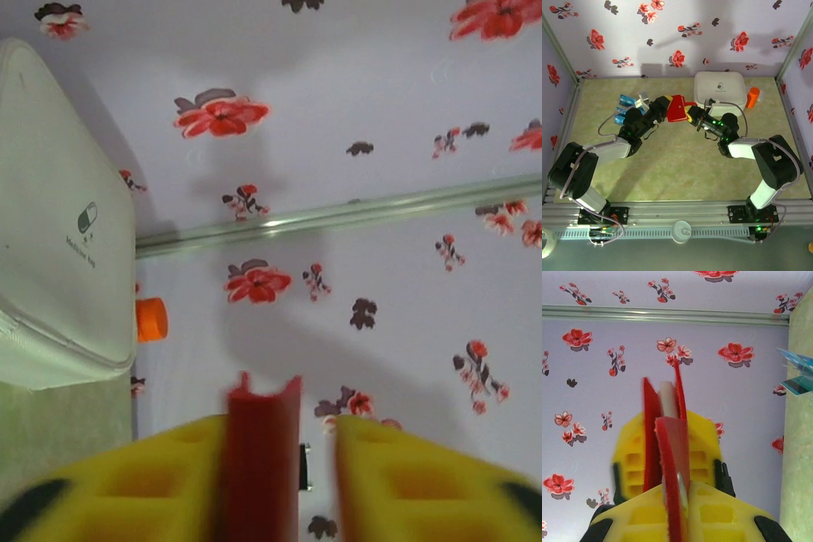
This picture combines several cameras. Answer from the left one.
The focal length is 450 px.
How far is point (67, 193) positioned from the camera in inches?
14.53

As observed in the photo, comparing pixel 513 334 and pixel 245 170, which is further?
pixel 513 334

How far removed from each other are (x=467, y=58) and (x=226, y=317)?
0.53 metres

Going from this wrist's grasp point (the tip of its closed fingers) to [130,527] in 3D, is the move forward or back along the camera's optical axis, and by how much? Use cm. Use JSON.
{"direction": "back", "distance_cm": 3.5}

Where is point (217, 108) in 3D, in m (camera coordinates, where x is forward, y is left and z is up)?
(0.547, 0.066, 0.201)

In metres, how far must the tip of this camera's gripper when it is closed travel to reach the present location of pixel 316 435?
0.65

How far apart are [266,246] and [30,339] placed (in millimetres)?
550

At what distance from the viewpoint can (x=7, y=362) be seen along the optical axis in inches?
13.10

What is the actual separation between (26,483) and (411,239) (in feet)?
2.19

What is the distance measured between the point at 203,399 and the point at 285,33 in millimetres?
546

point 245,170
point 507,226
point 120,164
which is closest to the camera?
point 120,164

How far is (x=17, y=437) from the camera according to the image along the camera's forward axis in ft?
1.32

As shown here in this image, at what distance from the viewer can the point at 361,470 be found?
0.07 metres

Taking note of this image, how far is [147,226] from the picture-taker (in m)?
0.78

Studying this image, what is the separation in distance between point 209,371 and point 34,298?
1.542 feet

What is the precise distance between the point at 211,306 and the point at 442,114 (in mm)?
478

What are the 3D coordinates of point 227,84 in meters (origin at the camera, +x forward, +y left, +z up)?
(0.516, 0.051, 0.218)

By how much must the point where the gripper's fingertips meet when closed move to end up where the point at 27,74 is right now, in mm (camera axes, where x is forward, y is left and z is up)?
(236, 185, 177)

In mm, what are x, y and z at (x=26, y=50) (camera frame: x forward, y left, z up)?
(337, 186, 168)

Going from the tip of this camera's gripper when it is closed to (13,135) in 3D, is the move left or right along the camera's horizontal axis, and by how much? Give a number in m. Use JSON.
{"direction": "left", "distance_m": 0.180}

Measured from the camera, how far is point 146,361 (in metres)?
0.76

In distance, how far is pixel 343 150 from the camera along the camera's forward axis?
2.181 ft

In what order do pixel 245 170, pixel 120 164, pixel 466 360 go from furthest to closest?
pixel 466 360
pixel 245 170
pixel 120 164

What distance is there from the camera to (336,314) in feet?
2.51

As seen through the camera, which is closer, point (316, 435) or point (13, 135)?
point (13, 135)

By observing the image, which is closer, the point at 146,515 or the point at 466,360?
the point at 146,515

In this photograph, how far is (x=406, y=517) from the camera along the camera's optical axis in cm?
5.7
